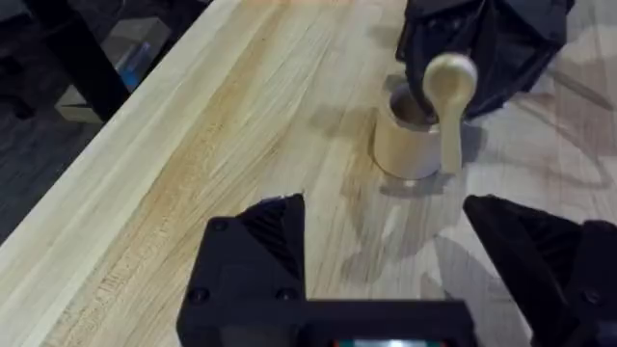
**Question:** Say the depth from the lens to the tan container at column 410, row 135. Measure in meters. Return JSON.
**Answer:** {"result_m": 0.245}

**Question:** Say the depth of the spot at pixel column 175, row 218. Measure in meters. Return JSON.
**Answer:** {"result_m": 0.282}

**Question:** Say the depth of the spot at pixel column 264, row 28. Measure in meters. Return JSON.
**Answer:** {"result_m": 0.423}

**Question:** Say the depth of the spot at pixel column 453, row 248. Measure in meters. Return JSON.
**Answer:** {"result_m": 0.251}

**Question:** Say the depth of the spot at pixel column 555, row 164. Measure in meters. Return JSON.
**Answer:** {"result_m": 0.285}

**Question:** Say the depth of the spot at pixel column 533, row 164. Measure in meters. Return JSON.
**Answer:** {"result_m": 0.286}

